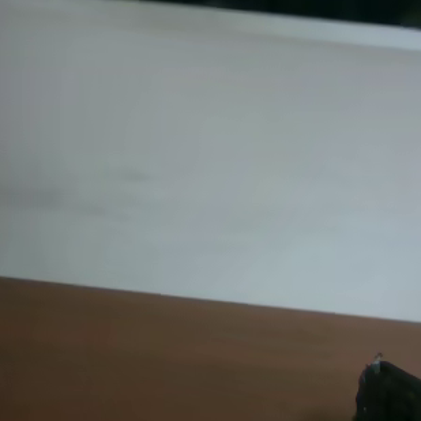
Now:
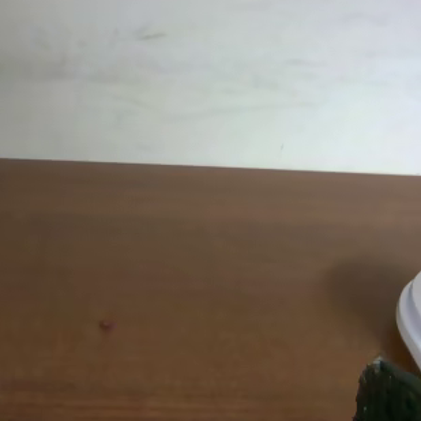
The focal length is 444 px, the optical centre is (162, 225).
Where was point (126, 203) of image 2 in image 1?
[100, 333]
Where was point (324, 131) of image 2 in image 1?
[295, 271]
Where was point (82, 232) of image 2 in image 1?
[53, 363]
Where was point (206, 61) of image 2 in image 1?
[187, 202]
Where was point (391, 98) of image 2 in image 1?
[356, 247]
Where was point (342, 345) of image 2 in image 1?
out of view
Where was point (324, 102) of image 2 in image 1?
[295, 246]
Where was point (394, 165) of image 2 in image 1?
[361, 307]
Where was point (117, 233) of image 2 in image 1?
[88, 367]
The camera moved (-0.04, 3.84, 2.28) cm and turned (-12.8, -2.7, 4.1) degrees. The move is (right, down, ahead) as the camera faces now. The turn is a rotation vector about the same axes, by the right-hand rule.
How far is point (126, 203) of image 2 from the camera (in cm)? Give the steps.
Match in image 1: (100, 333)
Lens distortion: small
Corrected for the turn = (100, 333) rotated by (12.8, 2.7, -4.1) degrees = (127, 235)
Shift in y = 235 - 203 = 32 px
Pixels from centre = 235 - 225 = 10 px
Depth = (focal length × move down - pixels from centre × move ahead) / shift = (444 × 3.84 - 10 × 2.28) / 32 = (1704.96 - 22.8) / 32 = 1682.16 / 32 = 52.6 cm
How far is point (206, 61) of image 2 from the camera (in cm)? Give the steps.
Match in image 1: (187, 202)
Lens distortion: small
Corrected for the turn = (187, 202) rotated by (12.8, 2.7, -4.1) degrees = (204, 97)
Shift in y = 97 - 61 = 36 px
Pixels from centre = 97 - 225 = -128 px
Depth = (focal length × move down - pixels from centre × move ahead) / shift = (444 × 3.84 - (-128) × 2.28) / 36 = (1704.96 - (-291.84)) / 36 = 1996.8 / 36 = 55.5 cm
